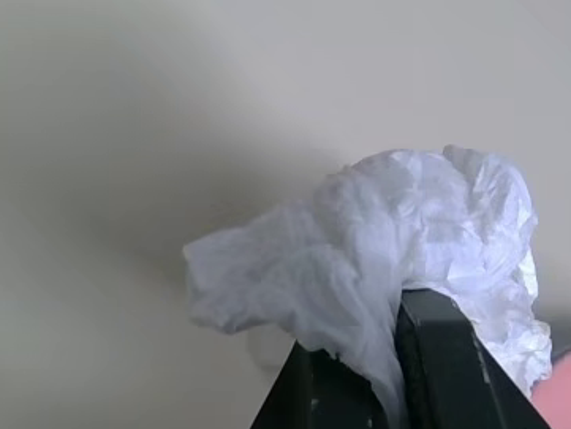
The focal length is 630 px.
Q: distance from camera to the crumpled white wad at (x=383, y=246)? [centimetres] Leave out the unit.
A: 8.2
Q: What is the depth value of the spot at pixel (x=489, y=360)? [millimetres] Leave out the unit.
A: 69
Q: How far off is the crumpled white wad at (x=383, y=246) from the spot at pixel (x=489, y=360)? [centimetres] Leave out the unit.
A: 2.0
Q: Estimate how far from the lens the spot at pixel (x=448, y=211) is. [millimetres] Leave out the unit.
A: 98
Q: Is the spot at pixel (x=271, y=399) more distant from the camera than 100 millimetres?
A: no
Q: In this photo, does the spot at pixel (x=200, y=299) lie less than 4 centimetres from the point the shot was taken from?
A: no
